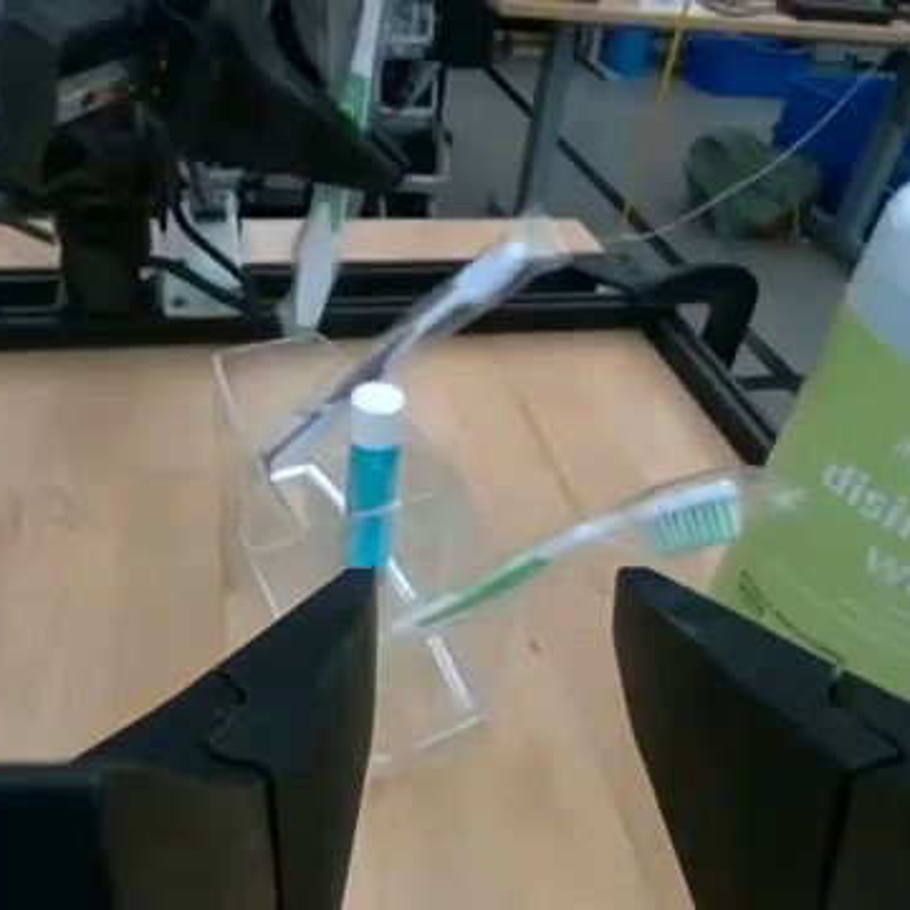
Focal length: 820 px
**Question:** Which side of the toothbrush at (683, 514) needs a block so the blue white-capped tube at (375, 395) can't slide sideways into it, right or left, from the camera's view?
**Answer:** left

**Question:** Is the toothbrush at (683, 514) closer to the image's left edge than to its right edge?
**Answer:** no

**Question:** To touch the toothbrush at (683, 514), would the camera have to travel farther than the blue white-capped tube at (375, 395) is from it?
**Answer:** no

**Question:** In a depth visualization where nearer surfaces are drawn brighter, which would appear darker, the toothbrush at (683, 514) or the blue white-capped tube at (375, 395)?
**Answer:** the blue white-capped tube

